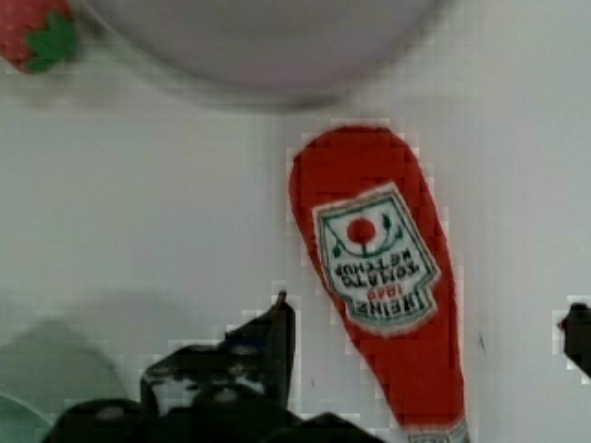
Quick one: depth of the point at (434, 390)?
Options: 0.287 m | 0.158 m
Answer:
0.287 m
Say the depth of the point at (54, 226).
Options: 0.213 m | 0.316 m
Answer:
0.316 m
I'd like to know the distance between the point at (540, 224) and the point at (434, 390).
Options: 0.012 m | 0.106 m | 0.024 m | 0.051 m
Answer:
0.106 m
From this vantage point, how far off is the point at (111, 316)?
Options: 0.718 m | 0.473 m | 1.091 m | 0.311 m
Answer:
0.311 m
From where this photo was taken, how far away is the point at (196, 39)?
Options: 0.175 m | 0.314 m
Answer:
0.314 m
What's the z-distance of the point at (368, 327) from the camera?
Options: 0.289 m | 0.174 m
Answer:
0.289 m
